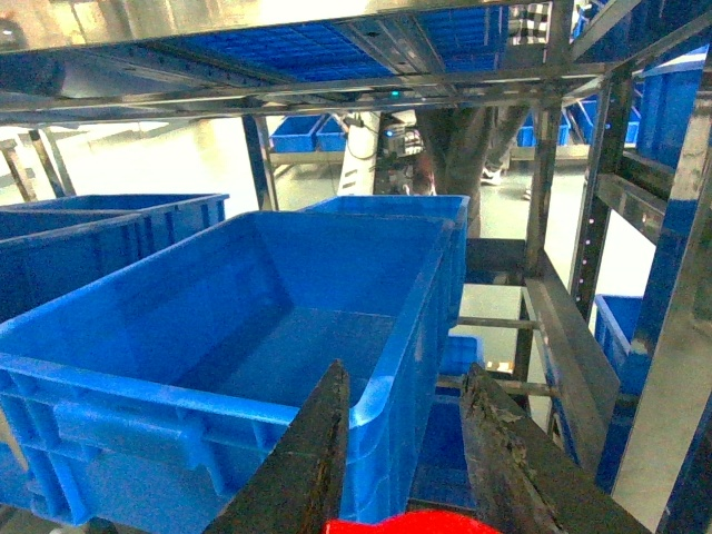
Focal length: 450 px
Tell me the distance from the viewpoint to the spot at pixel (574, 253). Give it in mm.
954 mm.
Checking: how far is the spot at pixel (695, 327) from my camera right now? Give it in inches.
10.1 in.
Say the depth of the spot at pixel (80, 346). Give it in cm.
41.9 cm.
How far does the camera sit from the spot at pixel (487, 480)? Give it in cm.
6.4 cm.
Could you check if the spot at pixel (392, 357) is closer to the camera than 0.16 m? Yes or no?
No.
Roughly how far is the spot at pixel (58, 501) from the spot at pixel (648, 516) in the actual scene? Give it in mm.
466 mm.
